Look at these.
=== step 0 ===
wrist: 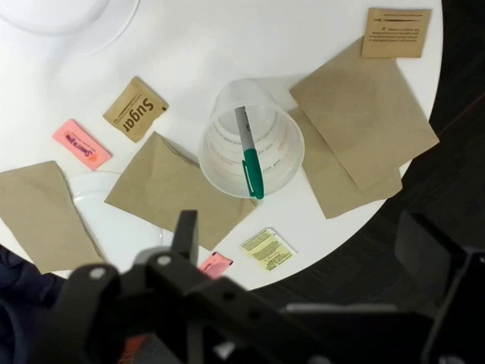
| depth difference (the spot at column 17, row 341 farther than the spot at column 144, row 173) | 330 millimeters |
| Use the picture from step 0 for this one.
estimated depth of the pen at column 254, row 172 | 351 millimeters |
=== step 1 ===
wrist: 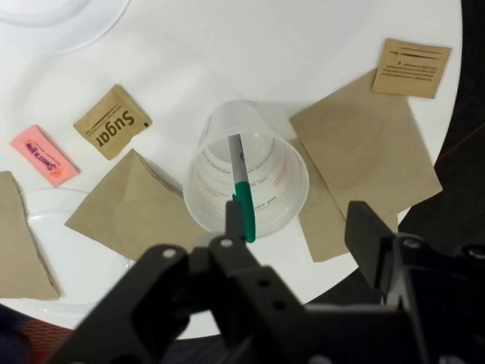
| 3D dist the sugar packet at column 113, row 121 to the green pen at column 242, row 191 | 145 millimeters |
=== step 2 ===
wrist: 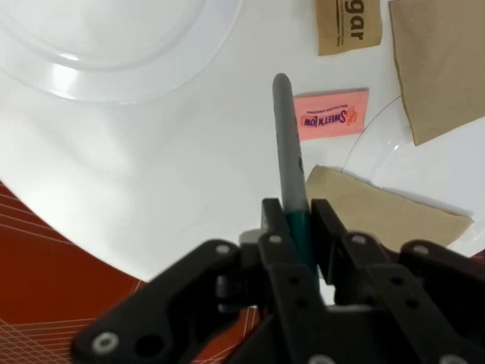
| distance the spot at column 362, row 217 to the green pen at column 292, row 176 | 184 millimeters |
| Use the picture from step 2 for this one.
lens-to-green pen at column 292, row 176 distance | 173 millimeters |
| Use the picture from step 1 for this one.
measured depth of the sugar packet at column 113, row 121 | 347 millimeters |
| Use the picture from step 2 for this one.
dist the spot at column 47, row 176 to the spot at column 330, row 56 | 221 millimeters |
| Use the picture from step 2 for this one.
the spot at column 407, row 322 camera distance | 82 millimeters |
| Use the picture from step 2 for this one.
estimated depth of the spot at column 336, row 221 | 146 millimeters |
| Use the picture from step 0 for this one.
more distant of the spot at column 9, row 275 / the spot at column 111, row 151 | The spot at column 9, row 275 |
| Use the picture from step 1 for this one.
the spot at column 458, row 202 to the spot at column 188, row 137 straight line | 1317 millimeters |
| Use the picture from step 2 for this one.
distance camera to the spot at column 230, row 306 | 122 millimeters |
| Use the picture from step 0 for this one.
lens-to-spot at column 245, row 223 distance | 507 millimeters |
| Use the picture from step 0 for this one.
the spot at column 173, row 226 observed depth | 492 millimeters |
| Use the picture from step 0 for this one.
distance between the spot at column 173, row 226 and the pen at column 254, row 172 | 187 millimeters |
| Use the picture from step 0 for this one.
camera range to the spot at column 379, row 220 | 1500 millimeters |
